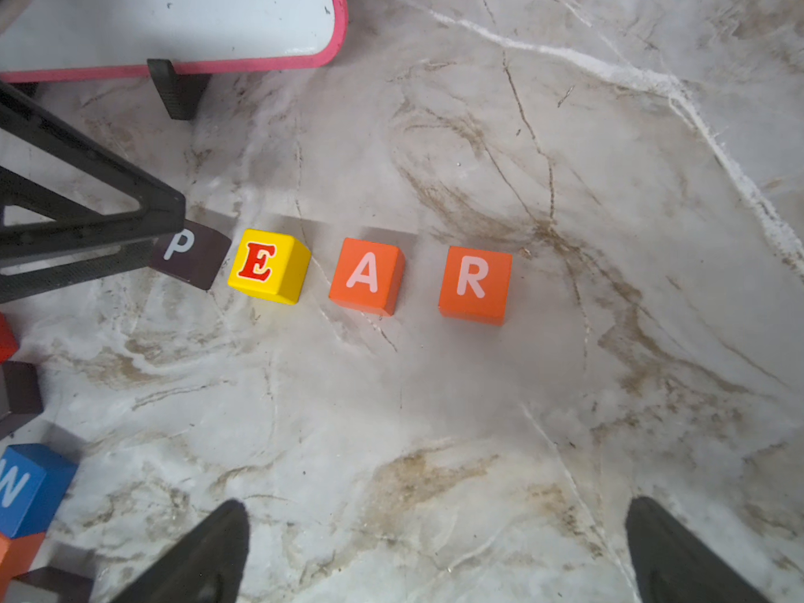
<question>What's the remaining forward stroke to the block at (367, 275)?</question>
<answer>10.7 cm</answer>
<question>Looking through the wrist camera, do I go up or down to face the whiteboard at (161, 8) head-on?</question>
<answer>up</answer>
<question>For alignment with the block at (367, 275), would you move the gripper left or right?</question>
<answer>left</answer>
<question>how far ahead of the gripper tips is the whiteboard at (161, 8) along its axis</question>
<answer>18.9 cm</answer>
